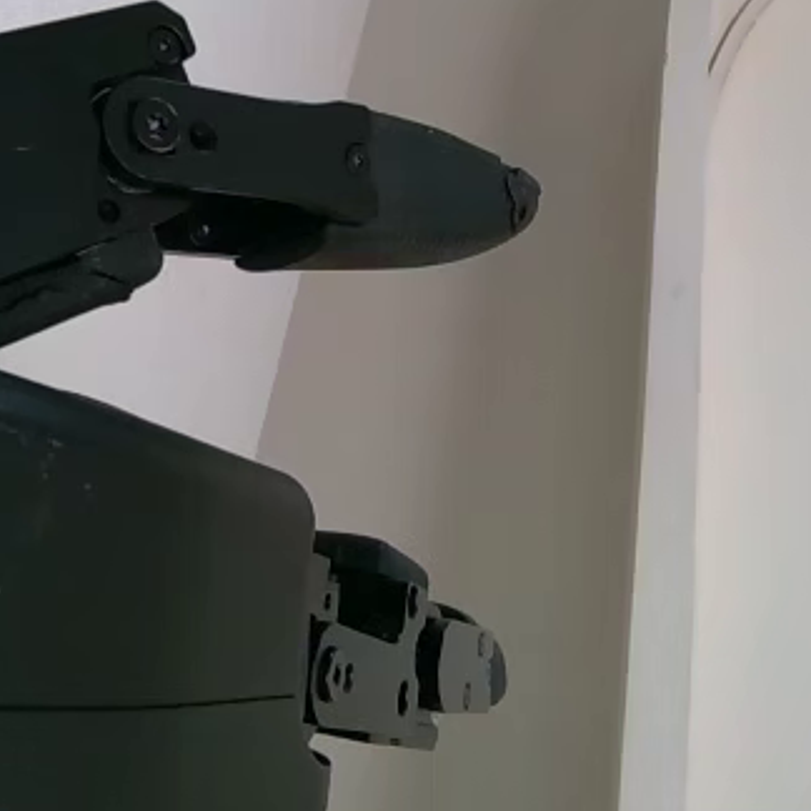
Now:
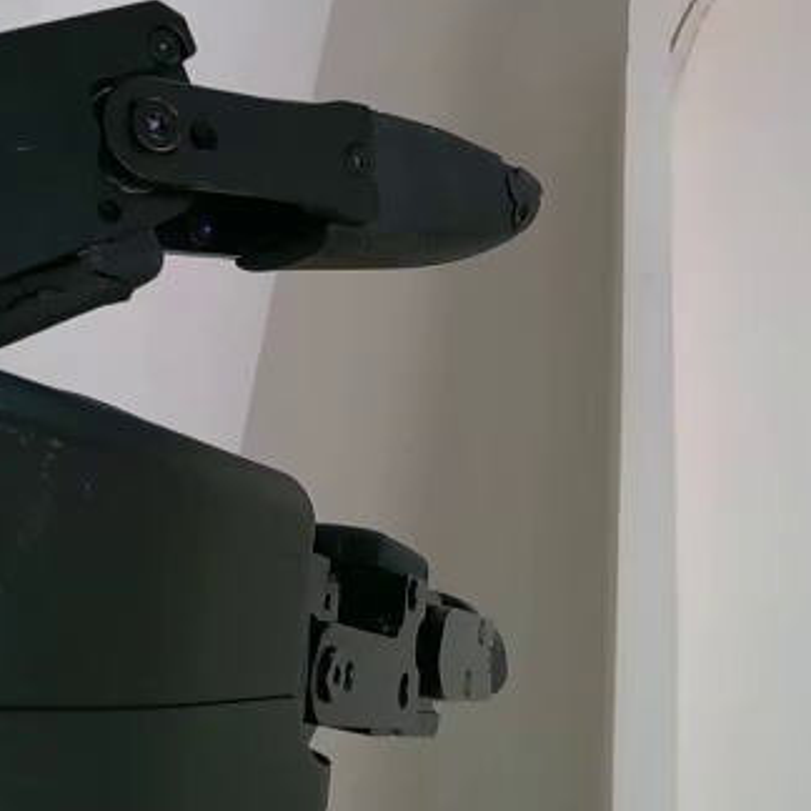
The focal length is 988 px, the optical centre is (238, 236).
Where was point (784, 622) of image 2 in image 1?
[807, 644]
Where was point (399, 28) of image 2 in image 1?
[437, 36]
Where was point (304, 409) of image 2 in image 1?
[327, 411]
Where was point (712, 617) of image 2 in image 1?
[732, 636]
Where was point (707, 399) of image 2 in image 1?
[735, 415]
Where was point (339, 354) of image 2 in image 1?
[364, 357]
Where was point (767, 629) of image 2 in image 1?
[789, 651]
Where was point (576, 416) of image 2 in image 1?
[602, 428]
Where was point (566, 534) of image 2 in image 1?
[587, 546]
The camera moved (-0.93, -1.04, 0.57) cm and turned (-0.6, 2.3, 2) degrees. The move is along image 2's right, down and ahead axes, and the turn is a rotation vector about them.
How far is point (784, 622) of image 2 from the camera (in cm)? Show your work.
Same point in image 1: (807, 644)
Lens distortion: too large to triangulate
Estimated depth ≈ 74.1 cm
